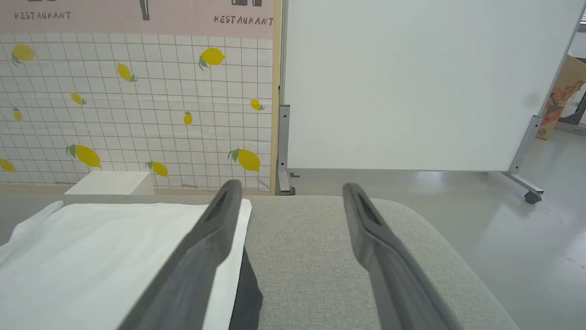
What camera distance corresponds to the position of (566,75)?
1.743 meters

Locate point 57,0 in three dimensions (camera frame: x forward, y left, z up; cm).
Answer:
(67.8, 68.2, 47.7)

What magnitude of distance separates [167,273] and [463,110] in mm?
1311

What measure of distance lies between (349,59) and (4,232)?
1023 mm

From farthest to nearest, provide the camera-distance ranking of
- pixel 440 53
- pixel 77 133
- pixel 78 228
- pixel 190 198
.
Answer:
1. pixel 440 53
2. pixel 77 133
3. pixel 190 198
4. pixel 78 228

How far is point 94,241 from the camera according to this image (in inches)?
13.11

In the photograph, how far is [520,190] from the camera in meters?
1.248

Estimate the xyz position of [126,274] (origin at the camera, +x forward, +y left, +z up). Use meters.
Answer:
(0.290, 0.197, -0.129)

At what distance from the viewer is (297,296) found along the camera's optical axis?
0.947ft

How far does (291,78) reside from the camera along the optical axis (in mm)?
987

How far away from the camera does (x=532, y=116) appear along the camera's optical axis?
1142 mm

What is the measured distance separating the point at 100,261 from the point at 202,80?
2.120 feet

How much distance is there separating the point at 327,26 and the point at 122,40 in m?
0.673

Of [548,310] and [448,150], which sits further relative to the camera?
[448,150]

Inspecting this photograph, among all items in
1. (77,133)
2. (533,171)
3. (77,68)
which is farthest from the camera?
(533,171)

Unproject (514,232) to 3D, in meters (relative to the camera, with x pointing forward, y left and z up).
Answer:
(0.976, -0.838, -0.254)

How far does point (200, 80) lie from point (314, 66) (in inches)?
16.75

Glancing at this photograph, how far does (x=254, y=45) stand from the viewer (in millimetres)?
782

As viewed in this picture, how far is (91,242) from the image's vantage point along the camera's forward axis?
0.331m

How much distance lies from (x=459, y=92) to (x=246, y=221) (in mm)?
1083

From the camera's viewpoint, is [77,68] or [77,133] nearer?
[77,68]

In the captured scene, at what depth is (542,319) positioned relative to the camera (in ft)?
2.177

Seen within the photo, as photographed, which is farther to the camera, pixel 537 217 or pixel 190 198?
pixel 537 217
